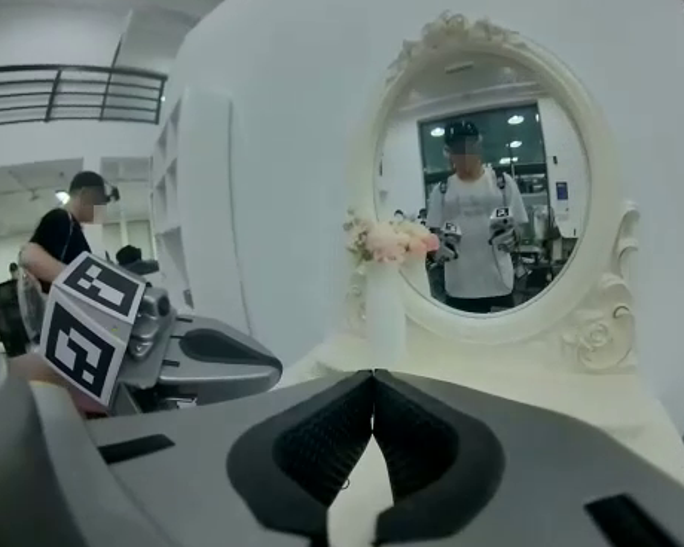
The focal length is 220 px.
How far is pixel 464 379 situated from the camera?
1.237 feet

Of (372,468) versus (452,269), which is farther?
(452,269)

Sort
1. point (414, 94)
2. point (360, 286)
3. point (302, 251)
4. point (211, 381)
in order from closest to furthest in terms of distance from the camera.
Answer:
point (211, 381), point (414, 94), point (360, 286), point (302, 251)

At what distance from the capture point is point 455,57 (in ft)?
1.001

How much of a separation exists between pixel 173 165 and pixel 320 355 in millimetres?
1139

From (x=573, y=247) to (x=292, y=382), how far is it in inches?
28.56

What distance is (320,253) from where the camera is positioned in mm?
697

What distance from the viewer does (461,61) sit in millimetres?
307

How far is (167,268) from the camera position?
140.1cm

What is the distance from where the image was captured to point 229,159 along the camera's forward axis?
98.0 cm

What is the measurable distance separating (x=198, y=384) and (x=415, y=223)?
480 millimetres

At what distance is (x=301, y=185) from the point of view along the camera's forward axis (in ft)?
2.278

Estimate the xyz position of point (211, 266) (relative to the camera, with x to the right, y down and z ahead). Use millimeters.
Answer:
(-602, -25, 988)

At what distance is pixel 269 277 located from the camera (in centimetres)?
92.8

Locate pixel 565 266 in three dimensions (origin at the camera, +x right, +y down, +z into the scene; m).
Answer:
(0.407, -0.006, 0.294)

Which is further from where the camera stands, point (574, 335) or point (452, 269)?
point (452, 269)

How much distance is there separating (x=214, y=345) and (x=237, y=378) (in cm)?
6.1

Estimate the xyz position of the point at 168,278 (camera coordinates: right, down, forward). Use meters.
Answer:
(-1.222, 0.049, 1.421)

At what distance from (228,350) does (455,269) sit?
454 mm

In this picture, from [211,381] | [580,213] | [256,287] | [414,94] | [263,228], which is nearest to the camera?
[211,381]

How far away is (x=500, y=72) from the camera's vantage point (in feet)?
0.902

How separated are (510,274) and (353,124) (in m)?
0.520

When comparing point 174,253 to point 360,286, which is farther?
point 174,253
